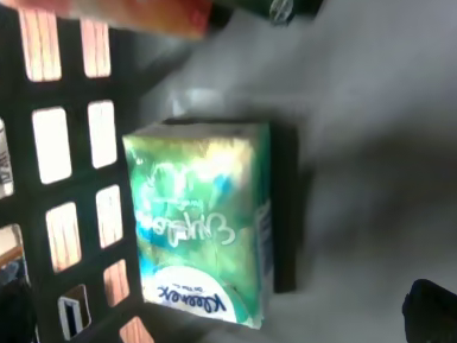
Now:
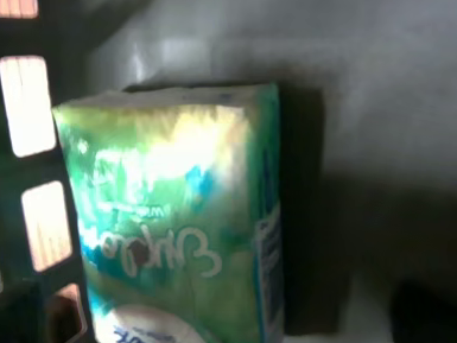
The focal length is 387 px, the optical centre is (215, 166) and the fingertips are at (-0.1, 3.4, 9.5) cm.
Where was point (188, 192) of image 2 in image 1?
[214, 190]
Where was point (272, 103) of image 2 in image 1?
[266, 136]
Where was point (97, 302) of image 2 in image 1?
[148, 266]
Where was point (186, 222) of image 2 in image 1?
[213, 209]
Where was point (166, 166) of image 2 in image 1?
[201, 174]
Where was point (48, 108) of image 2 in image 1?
[114, 134]
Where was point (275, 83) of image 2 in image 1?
[268, 122]
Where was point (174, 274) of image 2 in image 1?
[204, 243]
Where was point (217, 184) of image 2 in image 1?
[233, 185]
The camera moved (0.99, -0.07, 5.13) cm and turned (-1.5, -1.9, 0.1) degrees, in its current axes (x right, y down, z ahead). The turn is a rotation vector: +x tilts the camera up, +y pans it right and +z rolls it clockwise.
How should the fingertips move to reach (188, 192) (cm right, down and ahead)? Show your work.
Match in image 1: (214, 190)
Lens distortion: small
With the camera's turn undone = (214, 190) rotated by (1.5, 1.9, -0.1) degrees = (227, 180)
Parallax in x = 227 - 188 = 39 px
Pixels from centre = 227 - 215 = 12 px
Depth = (focal length * move right - pixels from centre * move ahead) / parallax = (387 * 0.99 - 12 * 5.13) / 39 = (383.13 - 61.56) / 39 = 321.57 / 39 = 8.2 cm
Right of the camera = (x - centre x) * depth / focal length = (188 - 215) * 8.2 / 387 = -0.6 cm
Down from the camera = (y - centre y) * depth / focal length = (192 - 166) * 8.2 / 387 = 0.6 cm
From the fingertips = (right, down, depth) - fingertips = (-0.6, 0.6, 8.2) - (-0.1, 3.4, 9.5) = (-0.5, -2.8, -1.3) cm
Would closing now pinch that exact spot? no
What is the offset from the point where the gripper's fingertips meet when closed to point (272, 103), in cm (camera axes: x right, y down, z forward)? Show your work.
Match in image 1: (266, 136)
Lens distortion: small
With the camera's turn undone = (266, 136) rotated by (1.5, 1.9, -0.1) degrees = (279, 126)
Parallax in y = 126 - 103 = 23 px
Pixels from centre = 126 - 166 = -40 px
Depth = (focal length * move down - pixels from centre * move ahead) / parallax = (387 * (-0.07) - (-40) * 5.13) / 23 = (-27.09 - (-205.2)) / 23 = 178.11 / 23 = 7.7 cm
Right of the camera = (x - centre x) * depth / focal length = (272 - 215) * 7.7 / 387 = 1.1 cm
Down from the camera = (y - centre y) * depth / focal length = (103 - 166) * 7.7 / 387 = -1.3 cm
From the fingertips = (right, down, depth) - fingertips = (1.1, -1.3, 7.7) - (-0.1, 3.4, 9.5) = (1.2, -4.7, -1.8) cm
Would closing now pinch that exact spot? no
